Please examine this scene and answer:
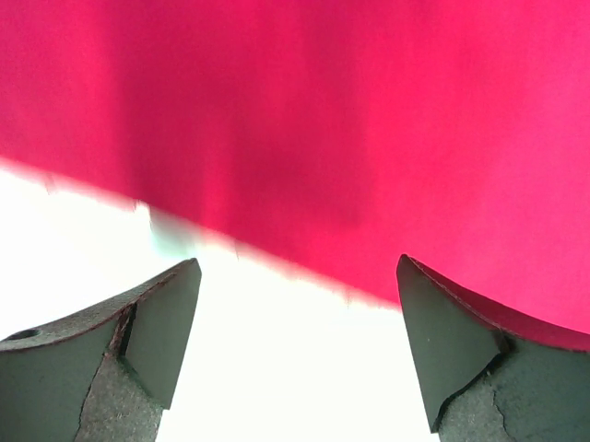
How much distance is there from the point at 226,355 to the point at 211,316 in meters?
0.030

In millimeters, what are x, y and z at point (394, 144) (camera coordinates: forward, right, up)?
(148, 38, 32)

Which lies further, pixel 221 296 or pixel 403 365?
pixel 403 365

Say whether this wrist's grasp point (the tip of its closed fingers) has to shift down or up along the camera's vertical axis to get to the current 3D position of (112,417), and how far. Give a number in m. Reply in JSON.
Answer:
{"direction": "down", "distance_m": 0.026}

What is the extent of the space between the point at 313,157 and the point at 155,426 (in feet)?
0.349

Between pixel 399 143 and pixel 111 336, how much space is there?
122mm

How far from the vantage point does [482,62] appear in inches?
5.39

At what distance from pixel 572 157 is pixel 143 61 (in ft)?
0.619

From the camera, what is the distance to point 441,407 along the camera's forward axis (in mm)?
103

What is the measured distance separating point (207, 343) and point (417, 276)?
11.6 cm

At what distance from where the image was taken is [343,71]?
5.13 inches

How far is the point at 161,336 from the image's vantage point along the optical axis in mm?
109

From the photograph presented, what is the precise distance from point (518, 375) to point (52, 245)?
0.162 m

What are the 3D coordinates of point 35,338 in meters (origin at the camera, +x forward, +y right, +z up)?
(0.070, -0.052, -0.023)

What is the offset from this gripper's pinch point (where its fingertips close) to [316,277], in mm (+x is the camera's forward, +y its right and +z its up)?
(28, 10, -8)

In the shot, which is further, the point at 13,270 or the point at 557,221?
the point at 557,221

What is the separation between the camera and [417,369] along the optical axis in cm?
12.5

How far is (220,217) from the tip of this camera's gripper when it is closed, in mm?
38

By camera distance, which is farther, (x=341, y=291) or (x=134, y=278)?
(x=341, y=291)

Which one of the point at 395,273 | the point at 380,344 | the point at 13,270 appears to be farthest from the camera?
the point at 380,344

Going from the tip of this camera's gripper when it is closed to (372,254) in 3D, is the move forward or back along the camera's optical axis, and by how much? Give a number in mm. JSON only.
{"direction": "forward", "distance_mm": 26}

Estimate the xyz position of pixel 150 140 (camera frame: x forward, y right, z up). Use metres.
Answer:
(0.131, -0.054, 0.030)

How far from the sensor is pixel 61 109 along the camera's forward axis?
121mm

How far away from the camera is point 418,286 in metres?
0.122

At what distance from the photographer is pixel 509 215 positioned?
0.587 ft

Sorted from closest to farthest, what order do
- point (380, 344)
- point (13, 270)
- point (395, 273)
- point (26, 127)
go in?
point (26, 127)
point (13, 270)
point (395, 273)
point (380, 344)

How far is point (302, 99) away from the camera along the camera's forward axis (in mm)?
133
